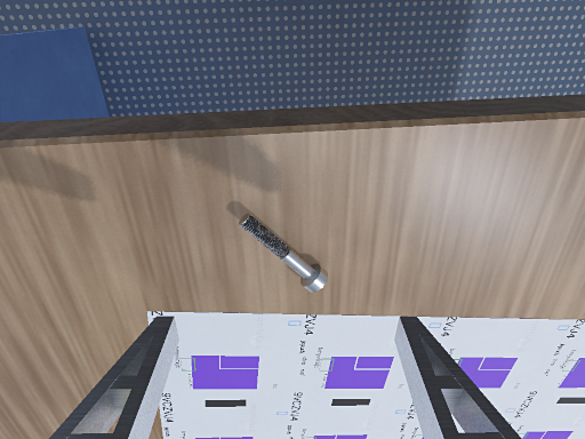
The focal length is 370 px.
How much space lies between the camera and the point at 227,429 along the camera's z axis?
0.704 ft

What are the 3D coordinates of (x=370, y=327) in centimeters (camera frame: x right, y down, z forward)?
(3.9, 5.3, 18.1)

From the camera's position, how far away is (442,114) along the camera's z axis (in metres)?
0.137

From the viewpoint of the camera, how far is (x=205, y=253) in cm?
15.2

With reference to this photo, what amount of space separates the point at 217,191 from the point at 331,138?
4.7 centimetres

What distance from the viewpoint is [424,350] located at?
94 millimetres

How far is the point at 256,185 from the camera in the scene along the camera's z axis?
0.456 ft

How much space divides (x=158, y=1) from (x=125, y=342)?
0.955 meters

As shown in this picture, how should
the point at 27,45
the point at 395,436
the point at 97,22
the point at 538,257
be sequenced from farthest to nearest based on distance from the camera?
the point at 97,22 → the point at 27,45 → the point at 395,436 → the point at 538,257

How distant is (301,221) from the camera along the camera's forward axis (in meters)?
0.148

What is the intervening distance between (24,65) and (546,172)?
0.830 metres

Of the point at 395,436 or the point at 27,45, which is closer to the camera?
the point at 395,436

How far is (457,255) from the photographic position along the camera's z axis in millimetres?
163

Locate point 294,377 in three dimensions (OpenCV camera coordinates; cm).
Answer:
(0.1, 8.5, 19.6)

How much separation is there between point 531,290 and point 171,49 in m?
0.993

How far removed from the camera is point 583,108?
5.50 inches

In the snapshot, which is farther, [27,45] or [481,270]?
[27,45]

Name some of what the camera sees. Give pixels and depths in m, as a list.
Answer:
- bolt [309, 273]: 0.151 m
